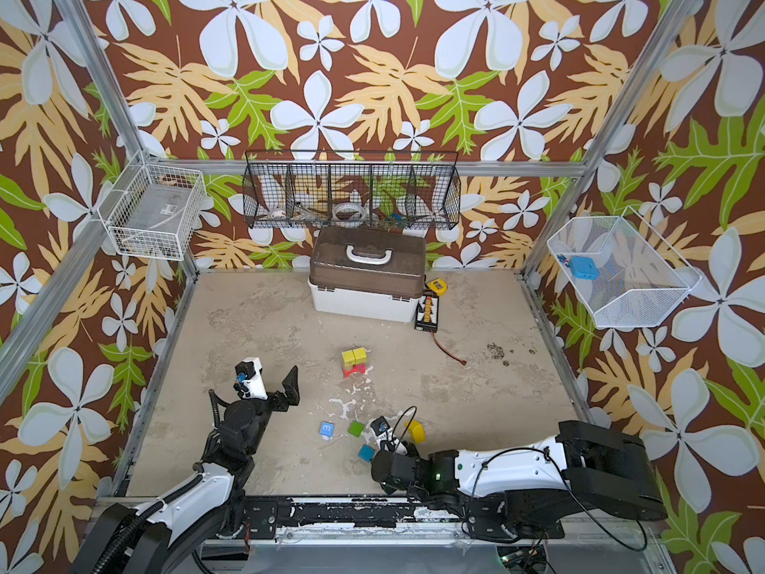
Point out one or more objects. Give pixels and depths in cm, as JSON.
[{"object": "yellow-green small cube", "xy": [360, 355], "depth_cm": 91.9}, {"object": "red wood block", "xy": [356, 368], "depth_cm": 95.5}, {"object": "blue letter cube", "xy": [326, 427], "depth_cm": 87.0}, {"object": "black battery pack", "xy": [426, 310], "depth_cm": 109.5}, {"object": "black wire basket", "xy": [290, 188], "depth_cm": 98.3}, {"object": "blue object in basket", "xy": [583, 267], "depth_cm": 86.9}]
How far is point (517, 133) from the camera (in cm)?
89.6
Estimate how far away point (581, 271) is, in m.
0.864
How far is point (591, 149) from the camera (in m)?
0.920
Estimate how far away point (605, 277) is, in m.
0.844
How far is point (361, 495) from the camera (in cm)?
80.4
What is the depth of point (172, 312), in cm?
114.4
